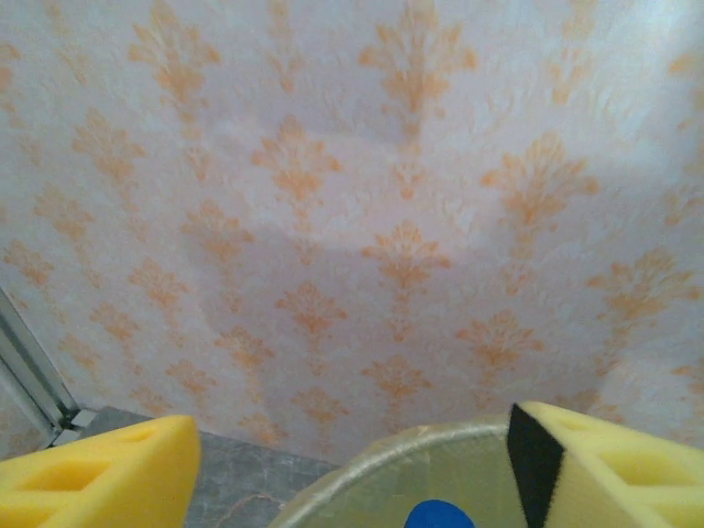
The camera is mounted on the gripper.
The real-world distance between the spot at 475,317 and the spot at 356,240 is approximately ten centimetres.
The camera sees the spot at 264,212 at a depth of thirty centimetres.
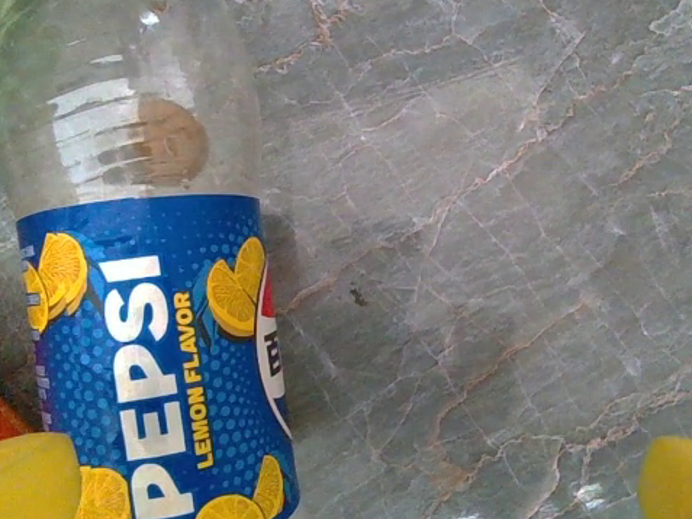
The real-world distance between the blue Pepsi bottle located at 150,384 and the spot at 598,79 is approximately fifteen centimetres.
The camera sees the blue Pepsi bottle located at 150,384 at a depth of twelve centimetres.
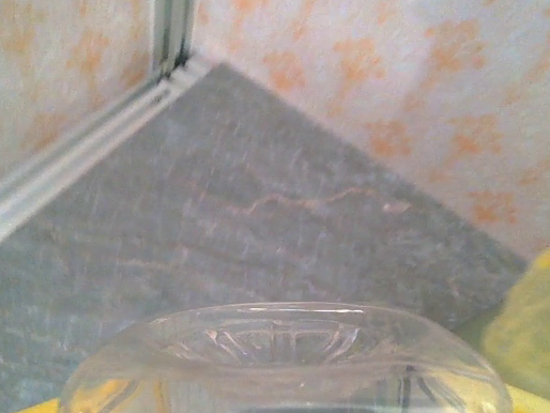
The real-world distance between the spot at 218,74 and the spot at 34,394 is approximately thirty-eight centimetres.
The camera sees the spot at 109,20 at a depth of forty-four centimetres.
